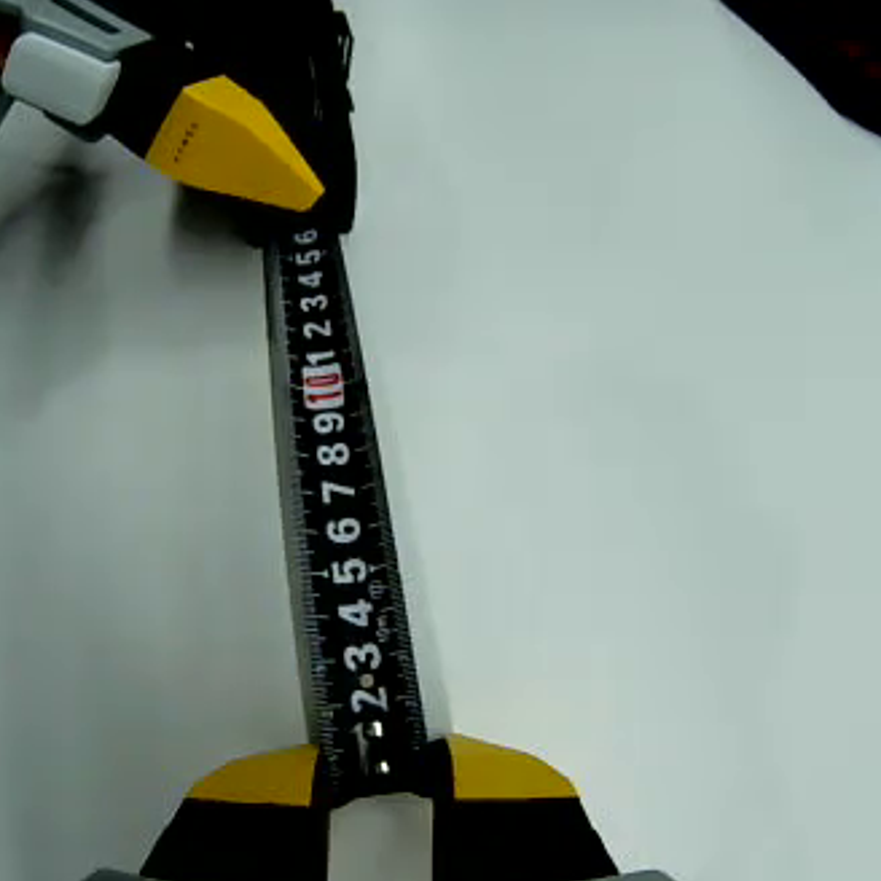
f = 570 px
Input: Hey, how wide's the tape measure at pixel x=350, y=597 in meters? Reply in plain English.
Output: My estimate is 0.023 metres.
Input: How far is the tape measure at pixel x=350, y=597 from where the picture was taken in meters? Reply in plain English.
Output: Depth: 0.118 metres.
